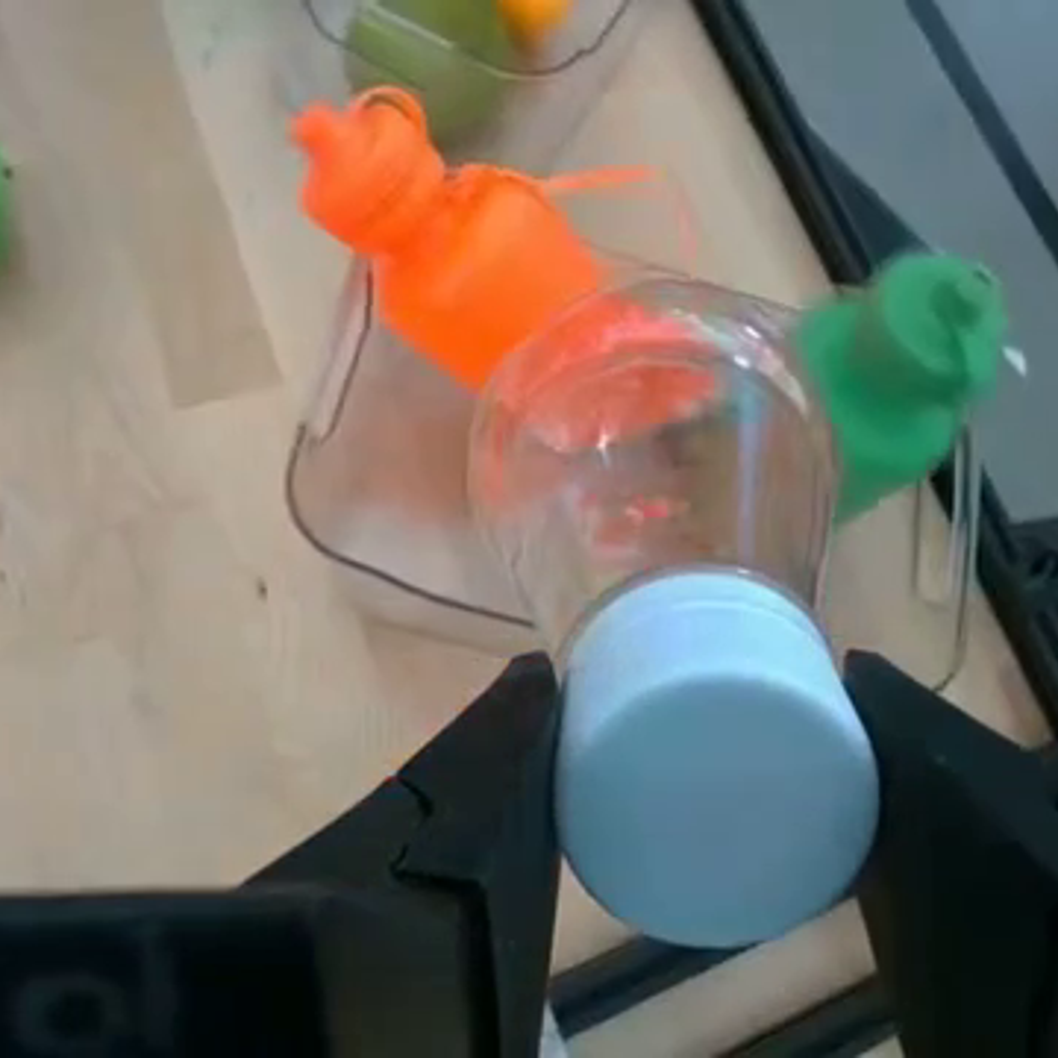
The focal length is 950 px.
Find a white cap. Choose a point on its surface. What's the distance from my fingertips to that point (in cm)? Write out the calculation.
Where the fingertips would meet: pixel (692, 690), depth: about 10.9 cm
White cap: pixel (718, 768), depth: about 8.4 cm
Ahead = object depth - fingertip depth = 8.4 - 10.9 = -2.5 cm
Right of the fingertips: about 0.0 cm
Down from the fingertips: about 0.3 cm
Total distance = sqrt(ahead^2 + right^2 + down^2) = sqrt((-2.5)^2 + 0.0^2 + 0.3^2) = 2.5 cm
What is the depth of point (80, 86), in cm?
46.6
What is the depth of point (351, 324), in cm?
45.8
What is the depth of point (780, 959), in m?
0.40
